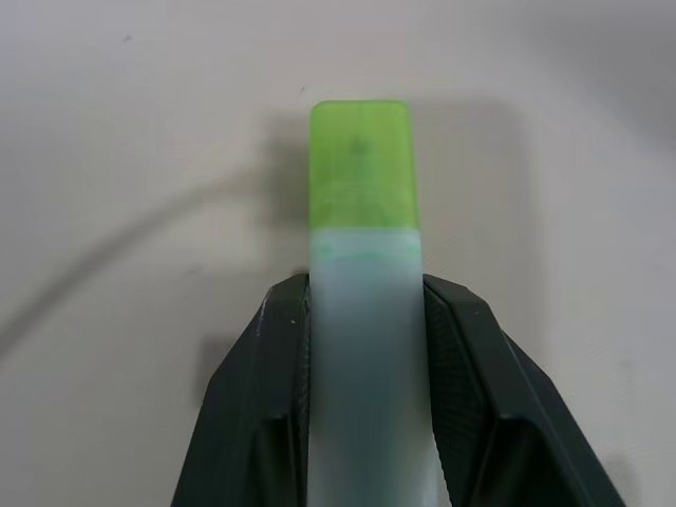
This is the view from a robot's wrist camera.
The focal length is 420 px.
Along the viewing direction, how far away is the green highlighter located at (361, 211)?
Roughly 9.2 centimetres.
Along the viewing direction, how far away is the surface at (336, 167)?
Roughly 9.5 centimetres.
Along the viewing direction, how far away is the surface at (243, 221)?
Roughly 10.9 centimetres.
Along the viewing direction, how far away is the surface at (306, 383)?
Roughly 7.5 centimetres.
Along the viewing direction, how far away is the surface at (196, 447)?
Roughly 6.0 centimetres.
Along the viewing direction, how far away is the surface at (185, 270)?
Roughly 10.7 centimetres.
